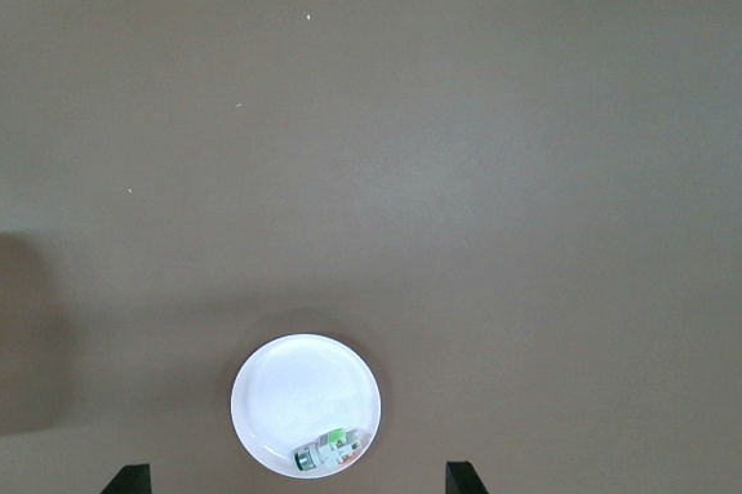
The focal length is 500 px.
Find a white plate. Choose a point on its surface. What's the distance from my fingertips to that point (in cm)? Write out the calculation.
Where the fingertips would meet: pixel (299, 472), depth ≈ 16.4 cm
White plate: pixel (305, 386), depth ≈ 61.6 cm
Ahead = object depth − fingertip depth = 61.6 − 16.4 = 45.2 cm
Right of the fingertips ≈ -2.2 cm
Down from the fingertips ≈ 5.8 cm
Straight-line distance = √(ahead² + right² + down²) = √(45.2² + (-2.2)² + 5.8²) = 45.6 cm
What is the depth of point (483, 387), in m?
0.617
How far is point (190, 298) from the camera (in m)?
0.615
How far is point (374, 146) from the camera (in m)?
0.585
